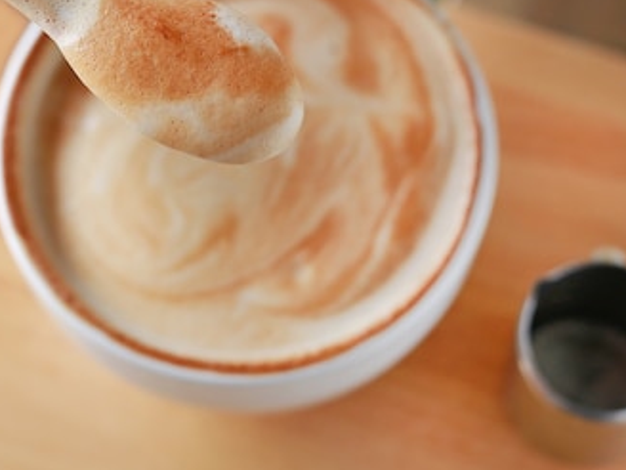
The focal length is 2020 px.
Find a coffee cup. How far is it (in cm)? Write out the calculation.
Location: (275, 222)
Edge pixels: (58, 321), (455, 31)
Size in pixels = sqrt((455 - 58)^2 + (321 - 31)^2) = 492 px
Physical size: about 10.1 cm
Depth = focal length * physical size / size in pixels = 2020 * 10.1 / 492 = 41.5 cm
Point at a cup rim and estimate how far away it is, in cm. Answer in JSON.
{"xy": [254, 371], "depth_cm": 39.8}
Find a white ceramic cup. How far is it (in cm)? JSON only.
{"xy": [203, 383], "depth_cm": 39.7}
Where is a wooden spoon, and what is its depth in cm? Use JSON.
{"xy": [86, 18], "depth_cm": 35.7}
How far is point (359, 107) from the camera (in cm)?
42.3
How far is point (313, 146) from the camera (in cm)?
41.8
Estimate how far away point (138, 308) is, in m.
0.410
